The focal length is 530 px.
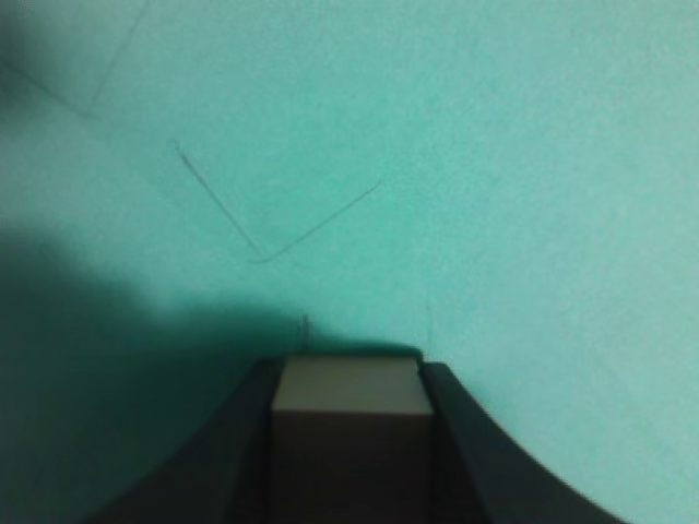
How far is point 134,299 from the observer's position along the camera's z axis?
0.120m

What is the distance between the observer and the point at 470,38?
10.4cm

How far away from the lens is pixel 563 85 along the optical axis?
106 mm

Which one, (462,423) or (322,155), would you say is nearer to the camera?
(462,423)

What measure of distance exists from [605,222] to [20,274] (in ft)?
0.418

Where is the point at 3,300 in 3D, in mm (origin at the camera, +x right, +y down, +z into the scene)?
(-78, 13, 121)

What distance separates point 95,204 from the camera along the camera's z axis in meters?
0.115

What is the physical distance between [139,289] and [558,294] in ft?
0.302

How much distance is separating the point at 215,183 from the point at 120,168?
0.065 feet

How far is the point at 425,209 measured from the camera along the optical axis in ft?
0.372

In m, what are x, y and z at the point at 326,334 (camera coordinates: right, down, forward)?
(-0.006, 0.021, 0.121)

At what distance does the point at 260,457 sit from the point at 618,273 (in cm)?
8.2

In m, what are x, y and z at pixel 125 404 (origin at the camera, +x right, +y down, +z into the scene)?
(-0.053, 0.038, 0.126)

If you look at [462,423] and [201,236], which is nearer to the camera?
[462,423]

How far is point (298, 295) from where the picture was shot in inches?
4.67

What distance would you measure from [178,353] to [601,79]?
0.107 meters

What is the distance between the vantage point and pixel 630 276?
116mm

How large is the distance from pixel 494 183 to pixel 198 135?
6.2 cm

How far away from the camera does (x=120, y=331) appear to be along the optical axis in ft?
0.399

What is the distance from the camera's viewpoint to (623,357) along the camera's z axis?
0.397 feet
